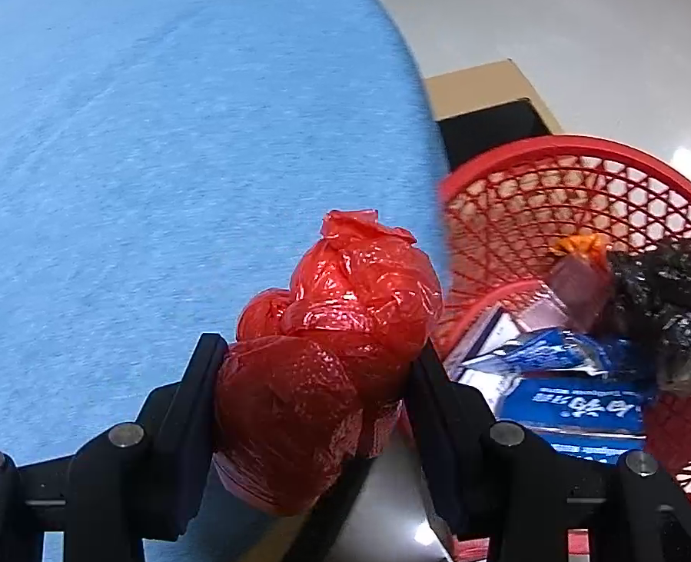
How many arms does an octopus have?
Eight
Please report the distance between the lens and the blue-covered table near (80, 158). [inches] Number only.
10.1
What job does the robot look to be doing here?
Probably putting rubbish in a basket
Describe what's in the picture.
A black two-fingered gripper holds a crumpled red plastic bag by the edge of a blue surface, with a red mesh basket of packaging and bags to the right.
